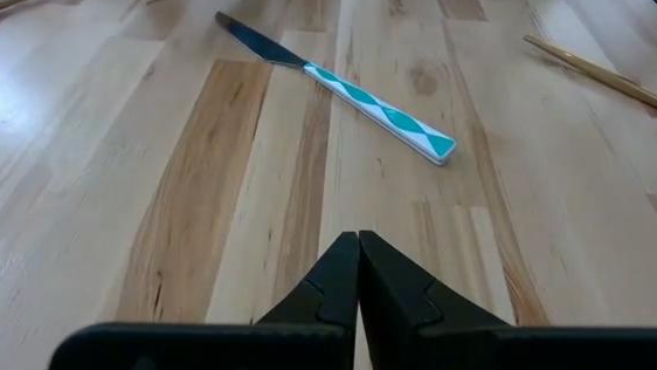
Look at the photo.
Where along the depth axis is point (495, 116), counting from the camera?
Roughly 25.1 centimeters from the viewpoint.
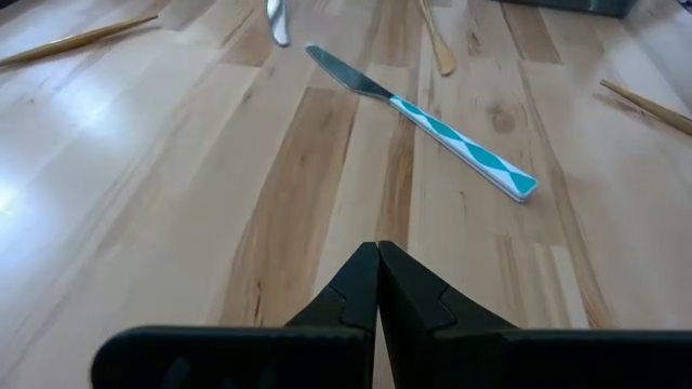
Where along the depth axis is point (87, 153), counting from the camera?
Roughly 22.1 centimeters from the viewpoint.
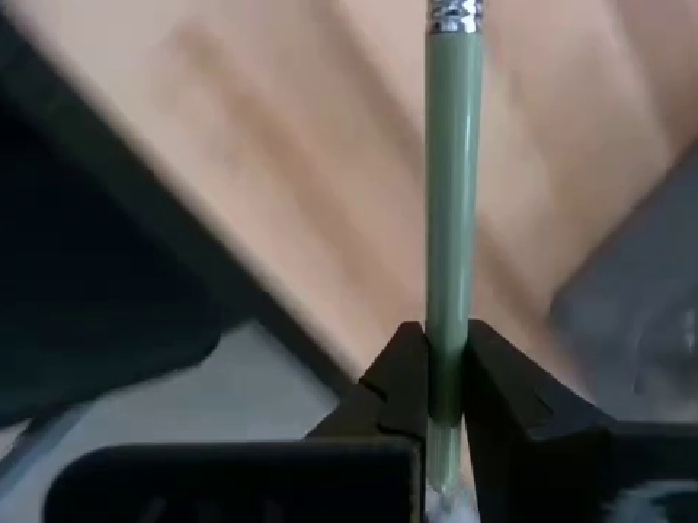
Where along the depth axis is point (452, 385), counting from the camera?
Roughly 8.9 centimeters from the viewpoint.
